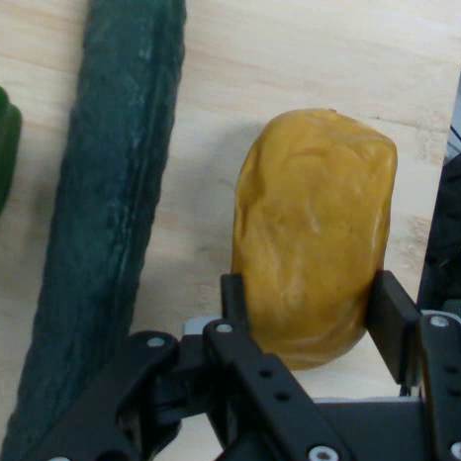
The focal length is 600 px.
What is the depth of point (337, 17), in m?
0.273
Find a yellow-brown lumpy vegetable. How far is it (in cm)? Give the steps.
Position in the image: (314, 193)
Endpoints: (234, 230), (384, 248)
Size in pixels = √((384 − 234)² + (248 − 230)²) = 151 px
True size ≈ 4.9 cm
Depth = focal length × true size / size in pixels = 600 × 4.9 / 151 = 19.5 cm
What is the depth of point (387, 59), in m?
0.273
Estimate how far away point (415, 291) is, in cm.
26.5
